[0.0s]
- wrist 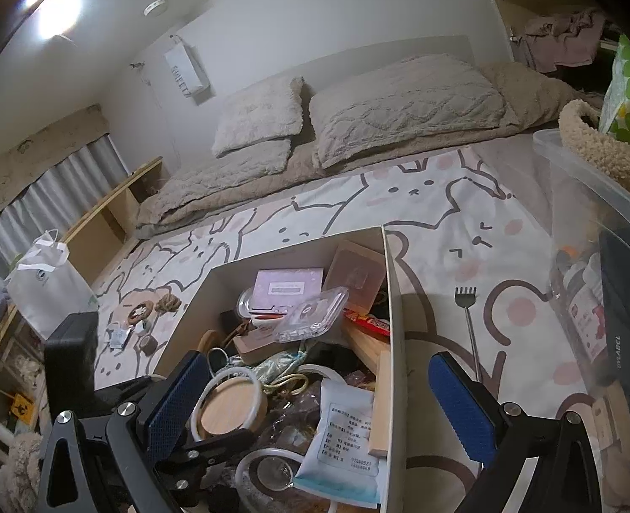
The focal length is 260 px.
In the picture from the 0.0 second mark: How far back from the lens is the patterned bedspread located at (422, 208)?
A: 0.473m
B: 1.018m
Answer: A
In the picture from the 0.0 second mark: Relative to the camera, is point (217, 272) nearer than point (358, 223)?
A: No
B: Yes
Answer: B
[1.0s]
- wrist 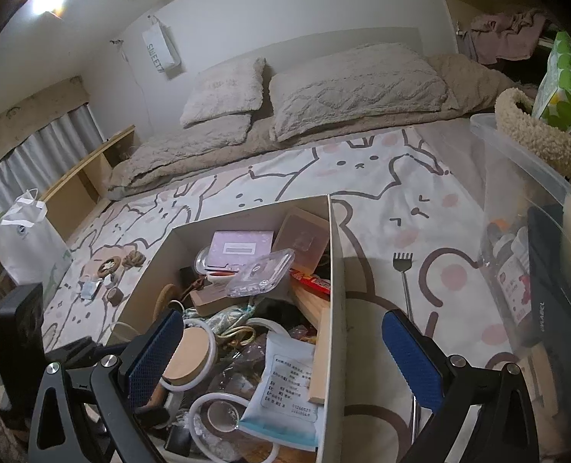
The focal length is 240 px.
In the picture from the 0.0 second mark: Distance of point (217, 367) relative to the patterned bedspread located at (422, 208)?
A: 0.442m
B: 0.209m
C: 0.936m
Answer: A
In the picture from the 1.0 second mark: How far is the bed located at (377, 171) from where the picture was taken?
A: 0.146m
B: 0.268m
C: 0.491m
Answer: C
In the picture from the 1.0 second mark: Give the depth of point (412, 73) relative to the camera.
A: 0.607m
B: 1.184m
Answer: A
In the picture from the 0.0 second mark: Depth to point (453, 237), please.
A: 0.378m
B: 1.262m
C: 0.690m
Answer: A
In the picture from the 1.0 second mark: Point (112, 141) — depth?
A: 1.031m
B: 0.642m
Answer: A
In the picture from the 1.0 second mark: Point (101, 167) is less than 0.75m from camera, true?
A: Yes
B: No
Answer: B
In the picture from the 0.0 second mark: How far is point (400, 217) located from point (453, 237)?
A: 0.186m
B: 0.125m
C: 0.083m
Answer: B
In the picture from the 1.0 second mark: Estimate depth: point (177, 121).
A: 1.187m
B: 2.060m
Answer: A
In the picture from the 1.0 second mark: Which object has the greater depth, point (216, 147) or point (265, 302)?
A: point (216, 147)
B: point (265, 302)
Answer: A
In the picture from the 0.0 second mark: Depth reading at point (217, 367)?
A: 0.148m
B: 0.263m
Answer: B
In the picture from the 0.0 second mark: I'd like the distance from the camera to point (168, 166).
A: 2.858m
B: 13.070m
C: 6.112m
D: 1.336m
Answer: D
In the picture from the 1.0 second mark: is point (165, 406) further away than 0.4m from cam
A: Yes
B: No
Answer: B
